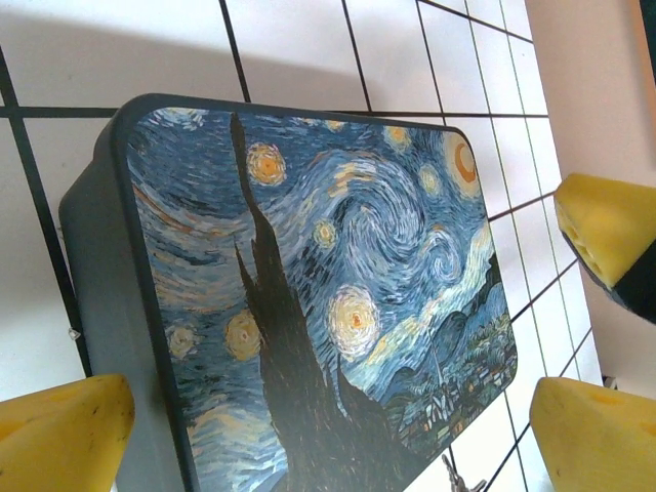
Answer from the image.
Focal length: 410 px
- Need to know if the spot at pixel (x=559, y=178) is further from the camera than the spot at pixel (x=344, y=309).
a: Yes b: No
- a: Yes
- How far does the spot at pixel (x=354, y=77) lie from the point of view of this shot?
a: 54cm b: 13cm c: 6cm d: 27cm
- d: 27cm
- Of the spot at pixel (x=57, y=139) and the spot at pixel (x=144, y=352), which sits deeper in the scene?
a: the spot at pixel (x=144, y=352) b: the spot at pixel (x=57, y=139)
- b: the spot at pixel (x=57, y=139)
- Distance of the spot at pixel (x=103, y=466) from the lens?
a: 8cm b: 4cm
- a: 8cm
